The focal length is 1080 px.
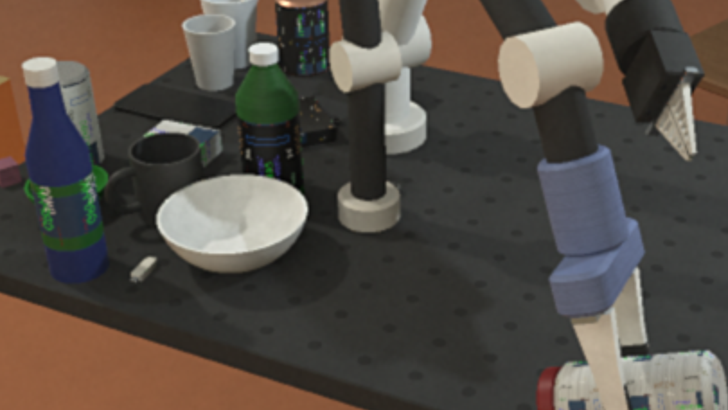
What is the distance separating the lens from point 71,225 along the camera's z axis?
1.102 meters

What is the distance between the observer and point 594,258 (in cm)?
78.8

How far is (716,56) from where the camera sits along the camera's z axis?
2400 millimetres

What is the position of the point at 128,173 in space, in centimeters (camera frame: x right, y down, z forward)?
(-25.3, -3.4, 119.5)

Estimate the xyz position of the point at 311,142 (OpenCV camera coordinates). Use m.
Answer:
(-0.065, -0.078, 1.377)

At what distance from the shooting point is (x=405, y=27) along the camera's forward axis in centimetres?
126.9

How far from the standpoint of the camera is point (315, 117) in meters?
1.399

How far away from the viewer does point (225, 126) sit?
4.687 ft

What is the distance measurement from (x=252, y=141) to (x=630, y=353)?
518mm

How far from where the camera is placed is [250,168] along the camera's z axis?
123.3 centimetres

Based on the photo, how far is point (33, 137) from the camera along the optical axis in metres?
1.065

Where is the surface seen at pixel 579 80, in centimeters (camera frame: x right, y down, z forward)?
(15.6, -9.0, 77.5)

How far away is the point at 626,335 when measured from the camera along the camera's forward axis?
2.848 ft
